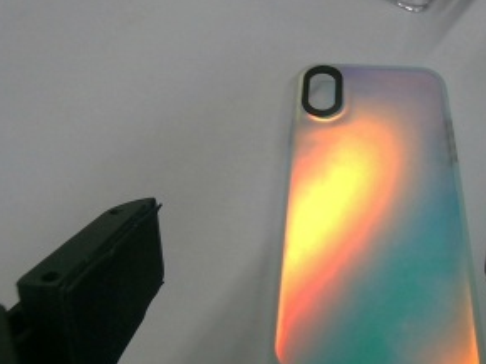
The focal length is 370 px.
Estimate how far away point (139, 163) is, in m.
0.17
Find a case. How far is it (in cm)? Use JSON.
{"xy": [377, 242], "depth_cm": 15.1}
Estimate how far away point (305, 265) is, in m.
0.15
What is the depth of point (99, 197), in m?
0.16
